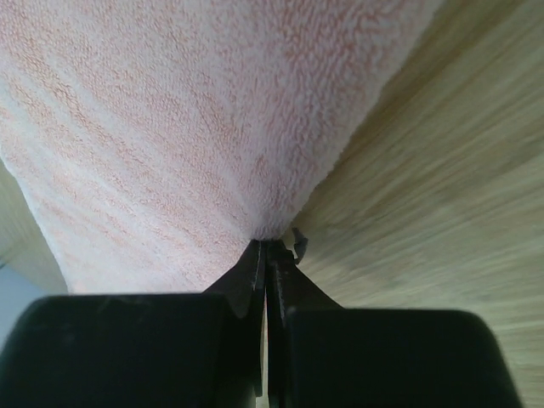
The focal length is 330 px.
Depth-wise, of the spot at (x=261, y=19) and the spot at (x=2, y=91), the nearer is the spot at (x=261, y=19).
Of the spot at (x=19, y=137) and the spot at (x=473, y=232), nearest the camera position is the spot at (x=473, y=232).
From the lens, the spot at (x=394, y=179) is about 97 millimetres away.
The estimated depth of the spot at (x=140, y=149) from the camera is 150 millimetres.
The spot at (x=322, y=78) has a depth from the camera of 85 millimetres.
